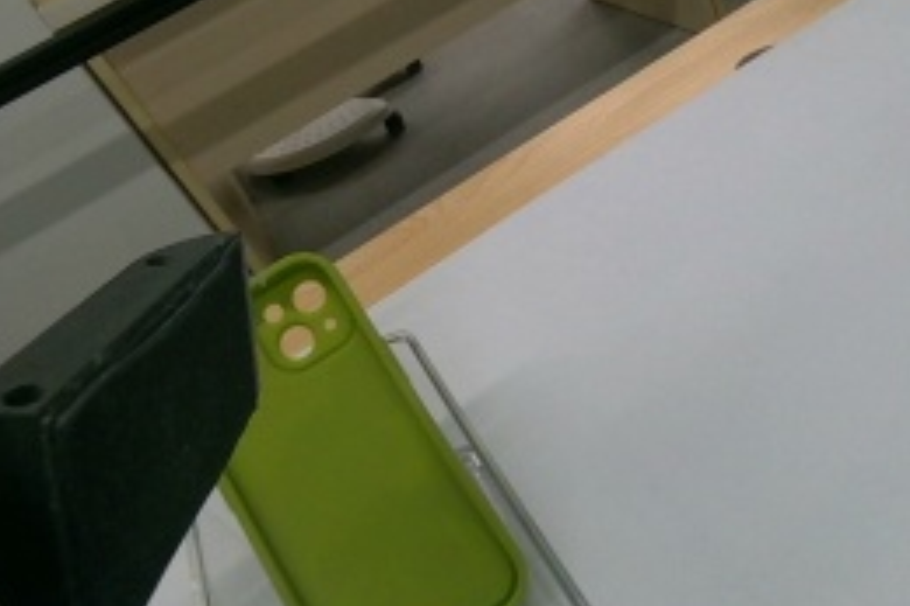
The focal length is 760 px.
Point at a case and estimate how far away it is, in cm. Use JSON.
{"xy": [365, 481], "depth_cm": 27.6}
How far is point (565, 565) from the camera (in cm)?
27.9
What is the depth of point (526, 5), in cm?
229.6
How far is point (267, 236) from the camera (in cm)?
183.5
